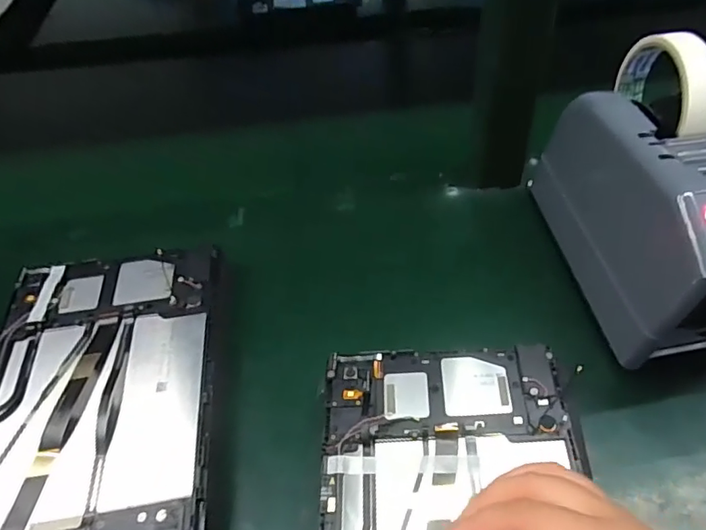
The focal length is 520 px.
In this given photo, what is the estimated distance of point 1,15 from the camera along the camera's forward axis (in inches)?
31.53

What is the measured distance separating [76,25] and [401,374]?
0.995 metres

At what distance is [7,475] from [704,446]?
424 mm

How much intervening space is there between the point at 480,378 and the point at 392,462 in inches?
3.04

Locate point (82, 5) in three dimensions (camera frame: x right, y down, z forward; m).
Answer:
(-0.476, -0.463, 1.024)

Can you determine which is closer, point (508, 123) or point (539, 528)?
point (539, 528)

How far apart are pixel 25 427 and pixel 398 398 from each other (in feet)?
0.748

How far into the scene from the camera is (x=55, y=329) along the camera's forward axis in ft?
1.271

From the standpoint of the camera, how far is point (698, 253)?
253 mm

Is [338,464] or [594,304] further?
[594,304]

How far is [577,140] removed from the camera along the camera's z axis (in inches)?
14.44

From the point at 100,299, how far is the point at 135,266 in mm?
35

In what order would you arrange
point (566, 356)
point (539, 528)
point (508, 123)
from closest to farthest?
1. point (539, 528)
2. point (566, 356)
3. point (508, 123)

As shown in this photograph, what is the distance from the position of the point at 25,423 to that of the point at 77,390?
0.107 feet

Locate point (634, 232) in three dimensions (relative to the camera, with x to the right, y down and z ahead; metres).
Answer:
(0.174, -0.020, 0.304)

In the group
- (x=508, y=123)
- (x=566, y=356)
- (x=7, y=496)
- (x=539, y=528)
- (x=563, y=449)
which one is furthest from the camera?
(x=508, y=123)

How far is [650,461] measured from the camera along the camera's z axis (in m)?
0.306

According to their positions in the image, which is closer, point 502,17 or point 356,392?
point 356,392

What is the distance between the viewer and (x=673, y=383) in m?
0.337

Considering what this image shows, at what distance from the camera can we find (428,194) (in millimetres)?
472

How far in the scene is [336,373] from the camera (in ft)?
1.103

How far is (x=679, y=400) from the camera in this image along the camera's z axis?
331mm

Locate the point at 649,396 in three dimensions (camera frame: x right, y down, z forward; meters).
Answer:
(0.206, 0.091, 0.335)
